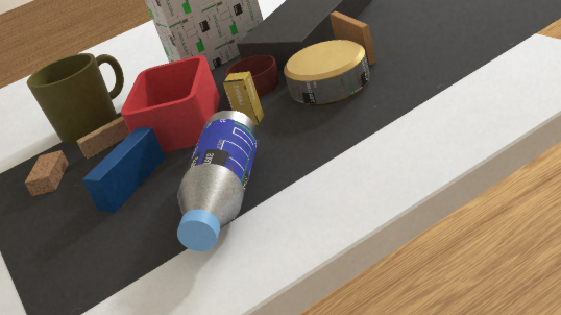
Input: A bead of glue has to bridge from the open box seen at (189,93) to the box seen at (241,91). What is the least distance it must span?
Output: Approx. 1.1 in
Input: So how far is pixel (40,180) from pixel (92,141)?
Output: Approx. 2.8 in
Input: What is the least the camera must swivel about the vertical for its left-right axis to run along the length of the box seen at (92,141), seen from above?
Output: Approx. 36 deg
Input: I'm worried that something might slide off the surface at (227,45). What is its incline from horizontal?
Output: Approx. 90 deg
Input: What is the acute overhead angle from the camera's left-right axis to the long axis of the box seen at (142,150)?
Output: Approx. 65 deg
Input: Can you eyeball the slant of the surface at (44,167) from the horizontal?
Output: Approx. 0 deg
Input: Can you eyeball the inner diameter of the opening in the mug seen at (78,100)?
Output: Approx. 2.8 in
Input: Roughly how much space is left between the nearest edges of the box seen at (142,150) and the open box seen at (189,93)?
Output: Approx. 0.2 in
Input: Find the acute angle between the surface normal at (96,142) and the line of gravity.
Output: Approx. 89 deg
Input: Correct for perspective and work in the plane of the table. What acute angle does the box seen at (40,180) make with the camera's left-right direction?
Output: Approx. 88 deg
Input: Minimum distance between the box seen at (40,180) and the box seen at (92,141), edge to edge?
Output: Approx. 0.7 in
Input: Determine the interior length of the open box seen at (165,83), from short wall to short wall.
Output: Approx. 3.9 in
